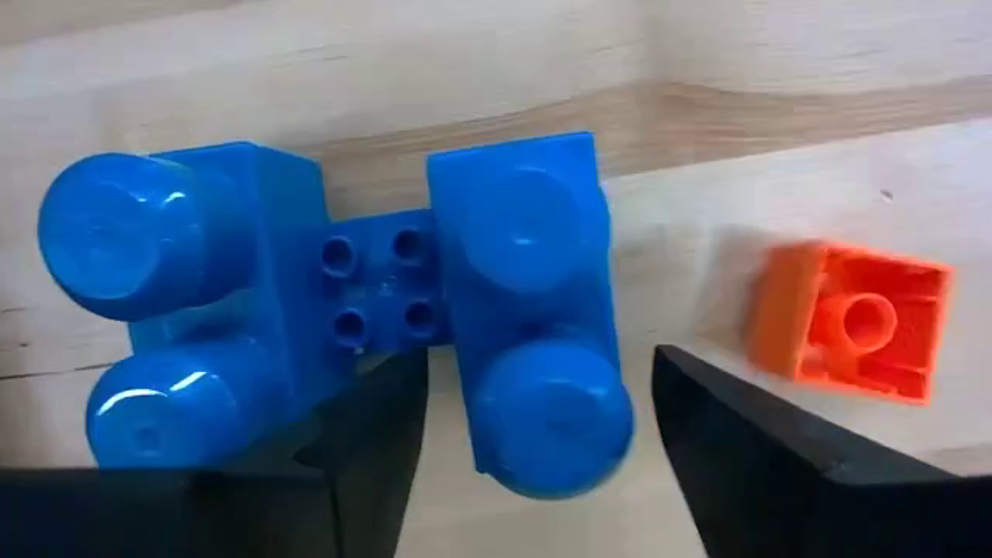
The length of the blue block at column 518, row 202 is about 2 inches.
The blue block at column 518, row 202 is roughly 1 inch across.
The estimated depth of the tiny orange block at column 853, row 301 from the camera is 5 inches.
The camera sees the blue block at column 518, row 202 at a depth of 3 inches.
